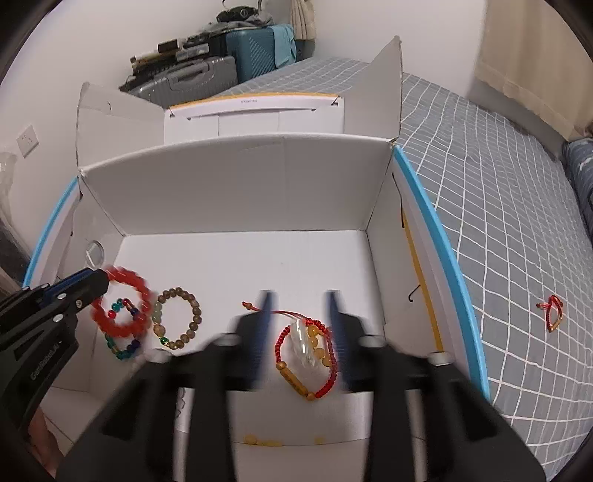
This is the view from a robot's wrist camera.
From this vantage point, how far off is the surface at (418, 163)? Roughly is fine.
15 in
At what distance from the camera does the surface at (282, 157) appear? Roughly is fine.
7 in
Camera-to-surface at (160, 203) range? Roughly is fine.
8 in
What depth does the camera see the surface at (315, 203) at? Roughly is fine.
9 in
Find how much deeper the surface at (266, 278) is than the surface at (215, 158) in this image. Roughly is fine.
2 in
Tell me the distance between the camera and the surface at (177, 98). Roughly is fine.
23 in
